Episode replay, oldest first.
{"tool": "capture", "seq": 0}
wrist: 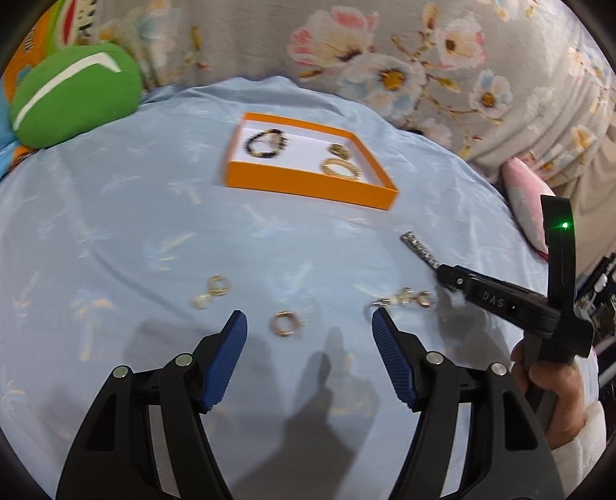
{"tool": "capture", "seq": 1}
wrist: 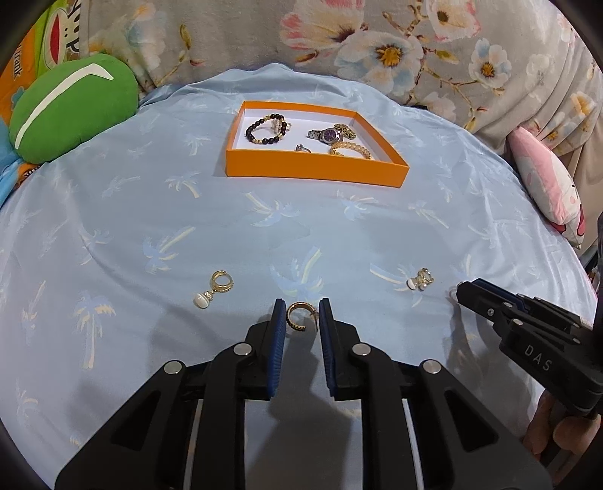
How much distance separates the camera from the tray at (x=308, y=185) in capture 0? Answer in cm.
Approx. 25.6 centimetres

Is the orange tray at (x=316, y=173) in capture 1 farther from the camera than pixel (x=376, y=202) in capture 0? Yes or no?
No

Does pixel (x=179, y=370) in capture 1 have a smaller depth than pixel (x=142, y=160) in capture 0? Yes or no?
Yes

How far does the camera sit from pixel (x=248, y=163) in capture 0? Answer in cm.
Approx. 22.5 centimetres

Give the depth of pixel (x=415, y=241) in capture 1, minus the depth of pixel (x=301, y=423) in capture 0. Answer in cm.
9.5 centimetres

